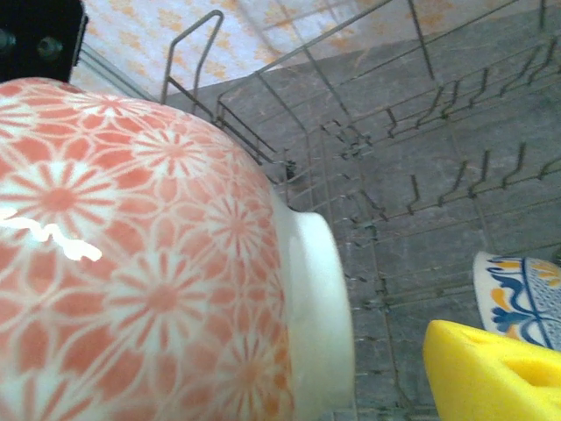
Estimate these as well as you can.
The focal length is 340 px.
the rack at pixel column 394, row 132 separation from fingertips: 0.415 m
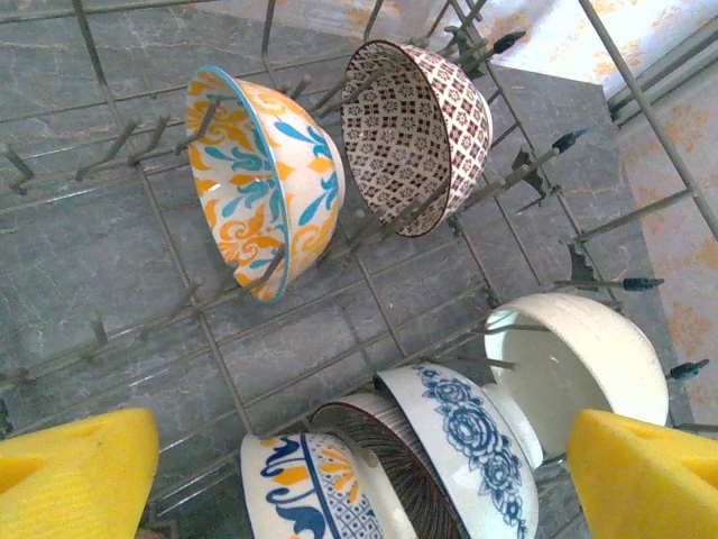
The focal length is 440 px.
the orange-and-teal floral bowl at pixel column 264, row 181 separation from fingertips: 0.214 m
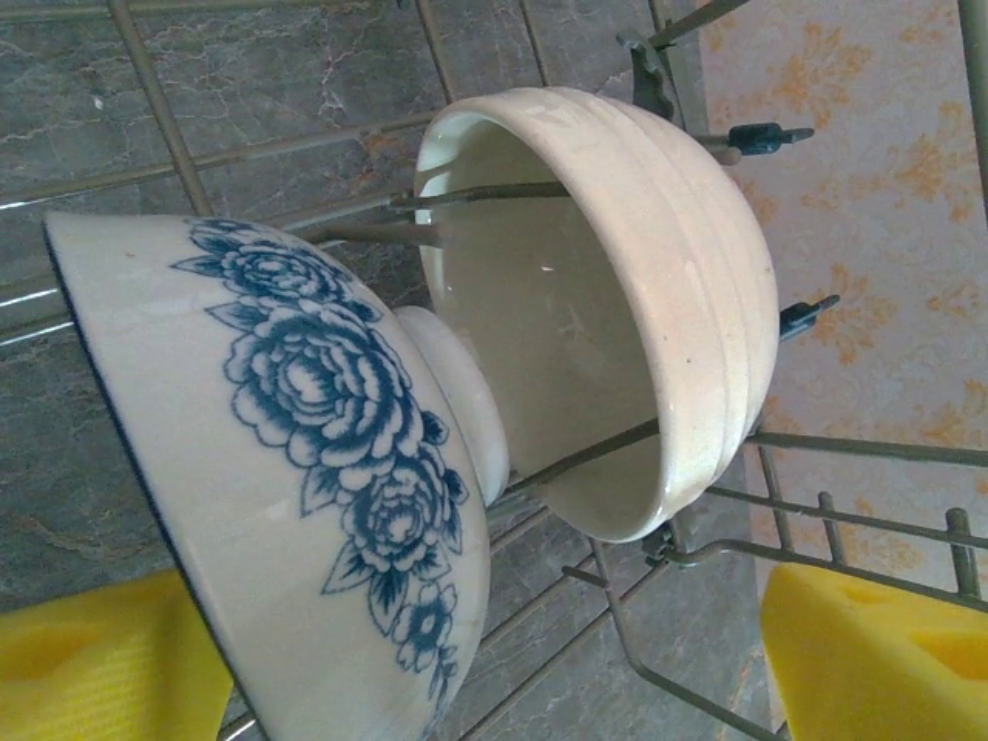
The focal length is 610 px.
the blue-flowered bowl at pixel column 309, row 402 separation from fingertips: 0.044 m
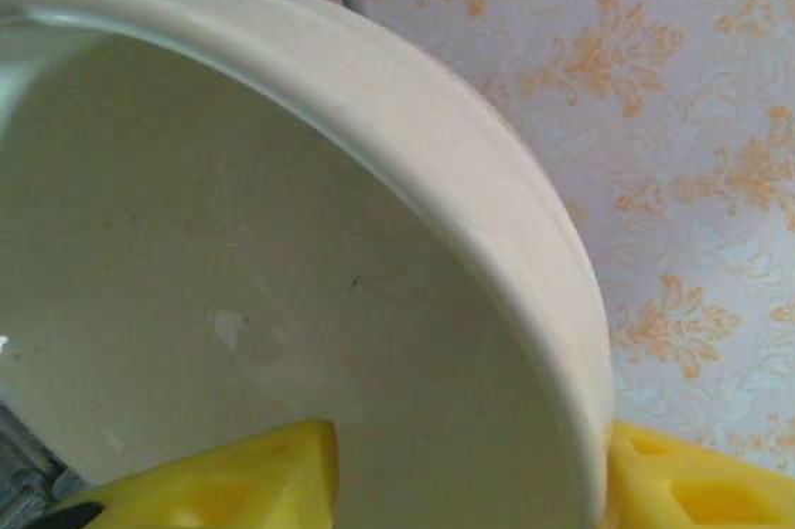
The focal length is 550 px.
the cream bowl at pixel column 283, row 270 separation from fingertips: 0.056 m
